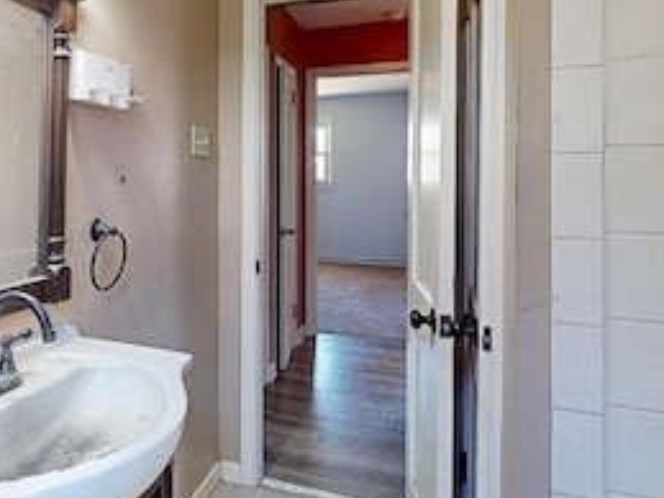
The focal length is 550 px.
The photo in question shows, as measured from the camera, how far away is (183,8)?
6.06 ft

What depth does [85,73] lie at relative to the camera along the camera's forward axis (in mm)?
1272

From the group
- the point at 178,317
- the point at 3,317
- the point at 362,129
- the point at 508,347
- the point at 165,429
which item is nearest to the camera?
the point at 165,429

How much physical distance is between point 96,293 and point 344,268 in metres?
6.23

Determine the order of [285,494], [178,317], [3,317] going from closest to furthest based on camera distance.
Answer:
1. [3,317]
2. [178,317]
3. [285,494]

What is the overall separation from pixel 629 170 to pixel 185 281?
1.39m

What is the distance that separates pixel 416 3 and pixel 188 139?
92 cm

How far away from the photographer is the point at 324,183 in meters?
7.81

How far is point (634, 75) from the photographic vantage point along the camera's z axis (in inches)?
46.8

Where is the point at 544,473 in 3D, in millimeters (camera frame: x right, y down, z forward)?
(382, 427, 1304)

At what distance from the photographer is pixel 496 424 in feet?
4.64

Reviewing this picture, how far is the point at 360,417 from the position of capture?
3191 mm

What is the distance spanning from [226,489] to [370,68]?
9.99 ft

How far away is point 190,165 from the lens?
200 centimetres

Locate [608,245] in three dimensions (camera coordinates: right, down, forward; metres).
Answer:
(0.50, -0.02, 1.23)

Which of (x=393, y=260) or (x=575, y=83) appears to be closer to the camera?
(x=575, y=83)

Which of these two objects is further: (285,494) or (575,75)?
(285,494)

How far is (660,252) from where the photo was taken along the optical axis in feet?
4.05

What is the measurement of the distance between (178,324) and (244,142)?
792 mm

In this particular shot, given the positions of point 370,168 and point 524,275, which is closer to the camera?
point 524,275

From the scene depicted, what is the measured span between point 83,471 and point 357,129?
7185 mm

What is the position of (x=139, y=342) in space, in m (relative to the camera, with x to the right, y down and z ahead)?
(-0.62, 0.29, 1.69)

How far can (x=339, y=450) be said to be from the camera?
2801 millimetres
